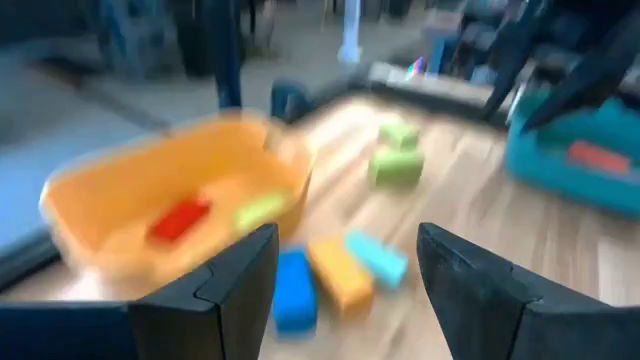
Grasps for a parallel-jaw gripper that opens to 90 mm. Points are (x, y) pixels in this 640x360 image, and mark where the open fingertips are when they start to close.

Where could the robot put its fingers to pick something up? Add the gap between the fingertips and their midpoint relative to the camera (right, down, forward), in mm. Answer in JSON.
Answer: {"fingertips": [[379, 139], [422, 131]], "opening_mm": 79, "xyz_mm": [123, -74, 503]}

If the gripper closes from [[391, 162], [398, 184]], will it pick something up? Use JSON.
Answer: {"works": true}

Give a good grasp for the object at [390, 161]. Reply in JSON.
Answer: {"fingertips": [[364, 174], [425, 175]]}

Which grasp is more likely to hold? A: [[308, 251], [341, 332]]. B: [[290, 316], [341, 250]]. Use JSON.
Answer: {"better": "A", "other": "finger_hits_object"}

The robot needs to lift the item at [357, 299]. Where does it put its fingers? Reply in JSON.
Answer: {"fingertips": [[272, 303], [383, 308]]}

